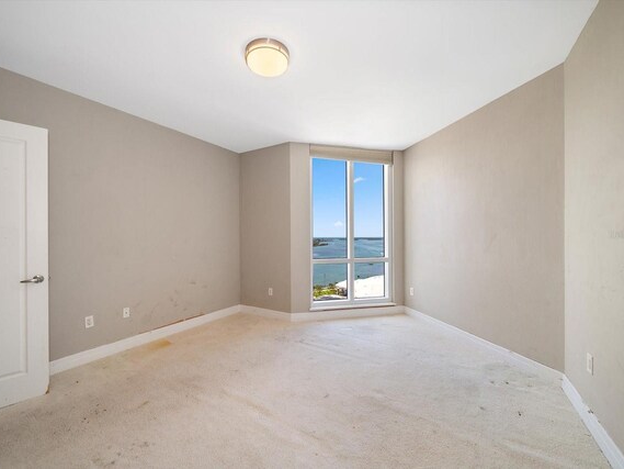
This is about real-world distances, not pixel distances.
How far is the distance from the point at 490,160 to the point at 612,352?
1925 mm

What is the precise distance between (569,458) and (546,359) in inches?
40.3

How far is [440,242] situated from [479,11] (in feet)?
8.19

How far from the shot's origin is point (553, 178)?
2303 mm

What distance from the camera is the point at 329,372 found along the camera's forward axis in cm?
239

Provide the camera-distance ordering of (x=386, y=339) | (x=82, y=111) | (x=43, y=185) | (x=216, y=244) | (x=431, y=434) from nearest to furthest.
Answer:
(x=431, y=434), (x=43, y=185), (x=82, y=111), (x=386, y=339), (x=216, y=244)

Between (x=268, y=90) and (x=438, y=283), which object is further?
(x=438, y=283)

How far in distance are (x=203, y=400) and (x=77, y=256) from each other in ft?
5.88

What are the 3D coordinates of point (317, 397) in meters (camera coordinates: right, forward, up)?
(0.03, 2.01, -1.21)

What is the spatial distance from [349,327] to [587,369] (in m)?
2.21

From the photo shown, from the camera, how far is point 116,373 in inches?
89.6

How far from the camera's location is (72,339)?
2364 mm

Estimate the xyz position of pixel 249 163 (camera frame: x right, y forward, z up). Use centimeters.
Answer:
(-99, 419, 111)

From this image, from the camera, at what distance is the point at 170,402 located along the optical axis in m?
1.90

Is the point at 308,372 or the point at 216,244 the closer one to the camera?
the point at 308,372

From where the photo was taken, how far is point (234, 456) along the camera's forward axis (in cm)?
145

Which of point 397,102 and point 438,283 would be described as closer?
point 397,102

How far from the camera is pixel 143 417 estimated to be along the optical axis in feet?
5.68

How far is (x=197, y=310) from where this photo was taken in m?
3.58

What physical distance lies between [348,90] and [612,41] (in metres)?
1.63

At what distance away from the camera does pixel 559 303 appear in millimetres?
2262

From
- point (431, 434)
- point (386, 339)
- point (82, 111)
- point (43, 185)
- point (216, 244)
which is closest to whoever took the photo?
point (431, 434)

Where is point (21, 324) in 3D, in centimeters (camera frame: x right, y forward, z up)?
(-216, 190, -67)
